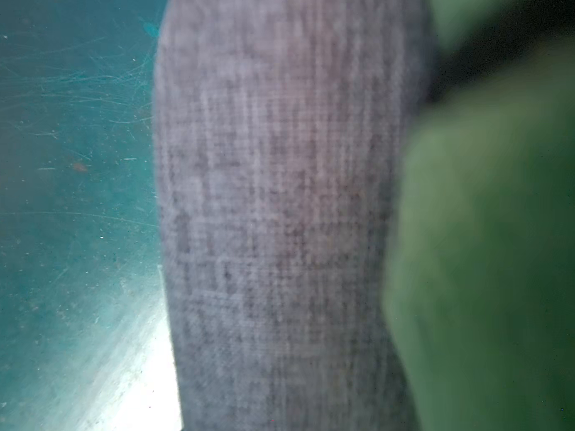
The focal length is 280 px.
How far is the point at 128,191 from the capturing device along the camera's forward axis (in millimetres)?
221

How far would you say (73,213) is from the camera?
19.6cm

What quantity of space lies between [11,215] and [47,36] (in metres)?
0.12

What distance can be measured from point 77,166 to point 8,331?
100mm

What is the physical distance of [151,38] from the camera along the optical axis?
0.847ft

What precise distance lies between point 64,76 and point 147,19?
0.09m

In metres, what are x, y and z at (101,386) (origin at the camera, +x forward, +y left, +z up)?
(0.187, 0.121, -0.106)

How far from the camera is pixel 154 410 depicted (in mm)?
203

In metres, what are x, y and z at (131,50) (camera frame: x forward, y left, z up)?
(0.245, 0.124, 0.123)

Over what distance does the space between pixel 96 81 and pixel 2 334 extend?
6.51 inches

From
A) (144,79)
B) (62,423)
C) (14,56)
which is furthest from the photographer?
(144,79)

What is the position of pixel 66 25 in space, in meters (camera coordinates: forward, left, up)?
(0.217, 0.152, 0.123)

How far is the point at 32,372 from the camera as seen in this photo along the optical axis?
0.550 ft

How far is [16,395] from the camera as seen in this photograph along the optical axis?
0.530 feet

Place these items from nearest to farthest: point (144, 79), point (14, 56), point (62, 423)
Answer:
1. point (62, 423)
2. point (14, 56)
3. point (144, 79)

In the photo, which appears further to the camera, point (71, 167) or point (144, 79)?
point (144, 79)

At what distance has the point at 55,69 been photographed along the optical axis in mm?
207

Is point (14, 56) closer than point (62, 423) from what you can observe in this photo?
No

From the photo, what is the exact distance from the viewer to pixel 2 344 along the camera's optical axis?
6.41 inches

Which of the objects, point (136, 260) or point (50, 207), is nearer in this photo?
point (50, 207)

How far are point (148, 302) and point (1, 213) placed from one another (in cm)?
9.5

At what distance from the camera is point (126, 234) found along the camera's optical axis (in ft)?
0.70

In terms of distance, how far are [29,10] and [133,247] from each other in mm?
156
